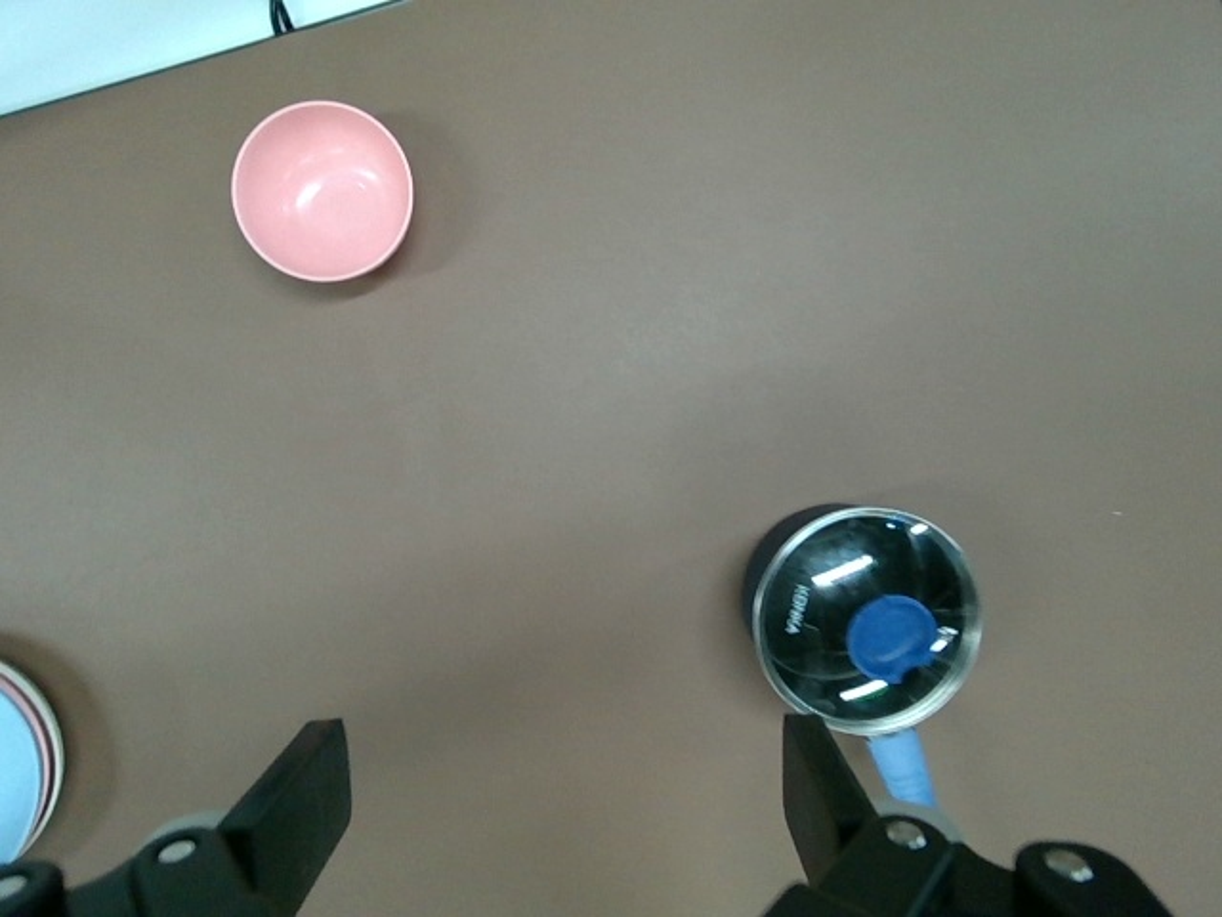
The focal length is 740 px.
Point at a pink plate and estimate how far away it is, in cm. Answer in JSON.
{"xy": [319, 170], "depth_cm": 60.0}
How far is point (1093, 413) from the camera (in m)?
0.631
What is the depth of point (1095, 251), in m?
0.623
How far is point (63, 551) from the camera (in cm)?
62.0
